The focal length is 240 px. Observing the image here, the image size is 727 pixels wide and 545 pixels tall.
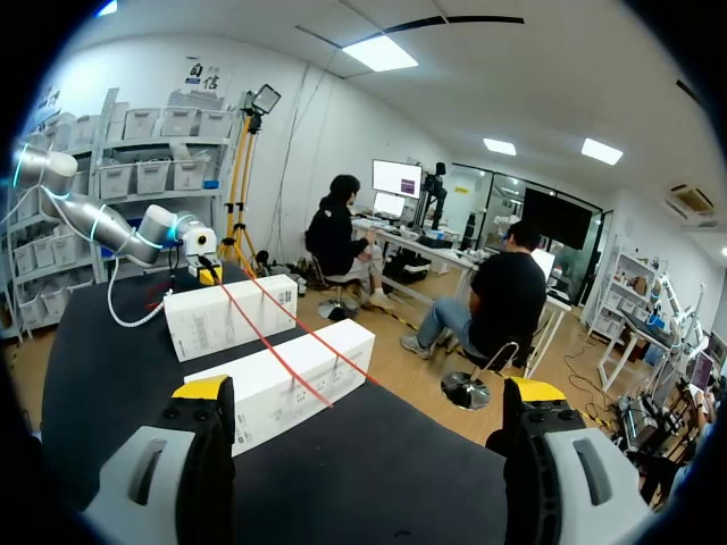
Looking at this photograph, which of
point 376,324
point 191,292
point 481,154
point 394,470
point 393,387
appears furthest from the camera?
point 481,154

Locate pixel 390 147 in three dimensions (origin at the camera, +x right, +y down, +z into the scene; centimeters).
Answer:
(34.7, -221.5, 362.8)

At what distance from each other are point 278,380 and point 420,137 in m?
5.042

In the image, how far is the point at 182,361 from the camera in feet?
1.061

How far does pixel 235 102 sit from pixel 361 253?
1986mm

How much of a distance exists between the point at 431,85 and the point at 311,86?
4.819 feet

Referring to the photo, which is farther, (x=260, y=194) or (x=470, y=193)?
(x=470, y=193)

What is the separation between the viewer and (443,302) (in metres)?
1.533

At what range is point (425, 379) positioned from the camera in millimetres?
1505

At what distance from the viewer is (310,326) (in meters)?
1.843

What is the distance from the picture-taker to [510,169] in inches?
178.04

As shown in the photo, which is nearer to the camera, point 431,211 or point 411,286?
point 411,286

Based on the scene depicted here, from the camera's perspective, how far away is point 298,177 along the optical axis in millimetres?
2620

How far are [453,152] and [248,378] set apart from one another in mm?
6414

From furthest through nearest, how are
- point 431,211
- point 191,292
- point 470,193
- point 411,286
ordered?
point 470,193 → point 431,211 → point 411,286 → point 191,292

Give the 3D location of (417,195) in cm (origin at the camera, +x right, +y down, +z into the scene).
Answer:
(49.2, -84.4, 234.0)

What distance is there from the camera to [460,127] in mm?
3403

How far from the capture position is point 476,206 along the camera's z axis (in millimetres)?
5211

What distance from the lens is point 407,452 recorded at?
0.909 feet

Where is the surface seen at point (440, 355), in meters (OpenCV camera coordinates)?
(0.564, 0.627, 1.790)

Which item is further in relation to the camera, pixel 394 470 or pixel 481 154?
pixel 481 154

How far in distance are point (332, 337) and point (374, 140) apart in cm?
372.2

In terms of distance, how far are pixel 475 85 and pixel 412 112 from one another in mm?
1707
